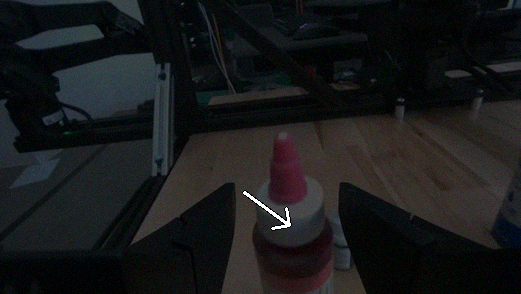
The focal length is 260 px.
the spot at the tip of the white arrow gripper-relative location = 0.2 centimetres left, 0.3 centimetres down and 1.8 centimetres back
